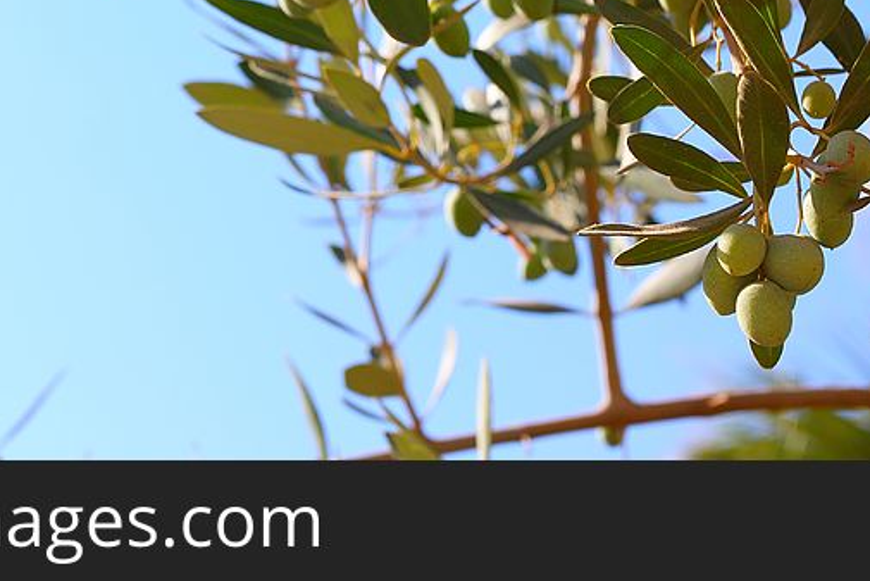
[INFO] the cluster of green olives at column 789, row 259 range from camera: 0.532 metres
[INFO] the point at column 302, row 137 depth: 0.694 metres
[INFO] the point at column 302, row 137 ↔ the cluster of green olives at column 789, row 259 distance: 0.203 metres
